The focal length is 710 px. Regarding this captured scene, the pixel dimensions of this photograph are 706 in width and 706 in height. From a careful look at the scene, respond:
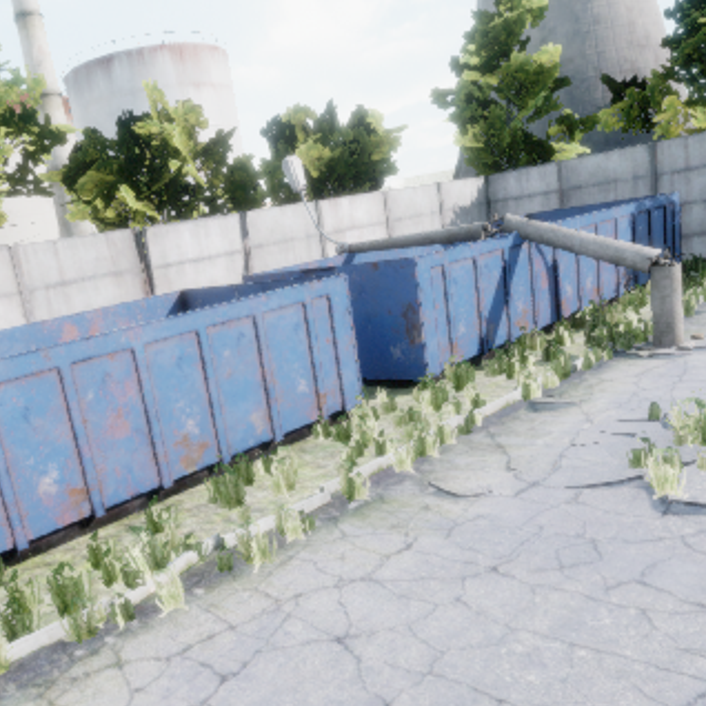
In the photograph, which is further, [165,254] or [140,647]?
[165,254]

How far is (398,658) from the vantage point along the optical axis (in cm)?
508

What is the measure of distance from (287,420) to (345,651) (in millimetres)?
5356

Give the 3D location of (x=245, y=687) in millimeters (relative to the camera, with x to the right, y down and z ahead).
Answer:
(-786, 2419, 4874)

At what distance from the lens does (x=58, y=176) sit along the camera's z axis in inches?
751

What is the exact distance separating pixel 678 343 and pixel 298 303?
7.11m

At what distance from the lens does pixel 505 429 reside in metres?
10.1

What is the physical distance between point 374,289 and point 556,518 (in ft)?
21.7

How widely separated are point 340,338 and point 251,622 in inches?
234

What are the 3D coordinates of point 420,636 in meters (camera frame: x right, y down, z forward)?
(0.49, 2.16, 5.34)

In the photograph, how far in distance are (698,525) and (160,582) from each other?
4800 millimetres

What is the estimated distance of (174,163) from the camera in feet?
58.6

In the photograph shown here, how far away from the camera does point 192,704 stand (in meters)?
4.71

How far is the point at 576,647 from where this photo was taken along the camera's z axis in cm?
506

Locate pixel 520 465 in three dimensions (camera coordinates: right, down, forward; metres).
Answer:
(1.87, 1.33, 8.53)

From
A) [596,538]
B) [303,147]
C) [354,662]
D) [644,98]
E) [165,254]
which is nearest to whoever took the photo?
[354,662]

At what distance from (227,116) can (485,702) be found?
56.4 meters

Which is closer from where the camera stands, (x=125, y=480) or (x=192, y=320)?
(x=125, y=480)

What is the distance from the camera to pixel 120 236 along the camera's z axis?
15939 mm

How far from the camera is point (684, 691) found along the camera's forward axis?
4530mm

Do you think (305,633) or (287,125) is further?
(287,125)

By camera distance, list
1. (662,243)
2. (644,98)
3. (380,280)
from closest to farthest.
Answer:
1. (380,280)
2. (662,243)
3. (644,98)

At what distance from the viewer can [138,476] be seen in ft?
27.6
